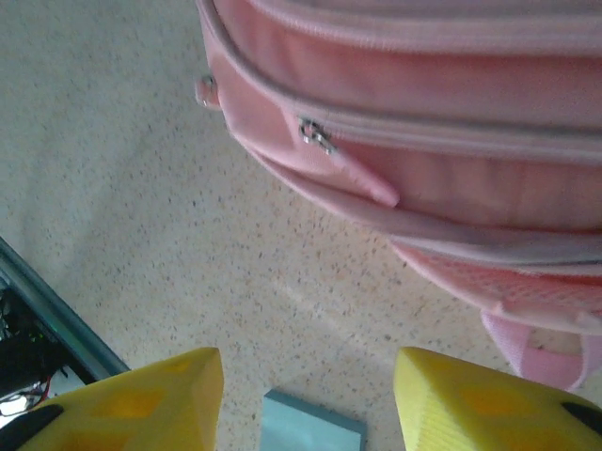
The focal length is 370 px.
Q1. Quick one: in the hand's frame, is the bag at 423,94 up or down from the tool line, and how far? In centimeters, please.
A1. You'd move 5.9 cm up.

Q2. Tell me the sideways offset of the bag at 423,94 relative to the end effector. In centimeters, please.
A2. For the bag at 423,94: 3.7 cm right.

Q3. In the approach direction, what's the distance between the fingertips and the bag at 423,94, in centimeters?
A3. 5.6 cm more.

